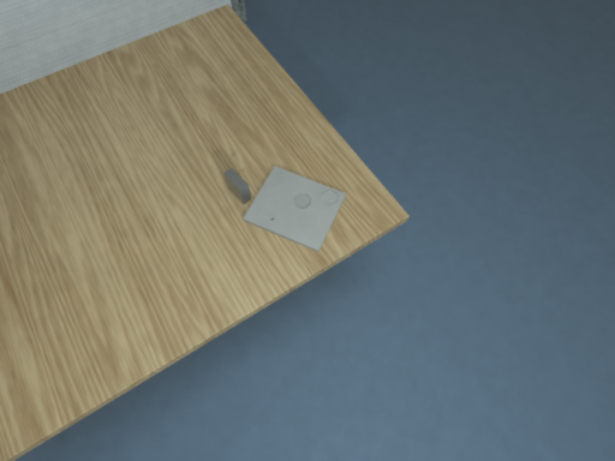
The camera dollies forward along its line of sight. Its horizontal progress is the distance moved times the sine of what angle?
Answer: Approx. 27 degrees
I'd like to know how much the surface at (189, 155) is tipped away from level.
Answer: Approx. 0 degrees
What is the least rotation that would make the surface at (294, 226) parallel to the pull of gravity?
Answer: Approx. 90 degrees
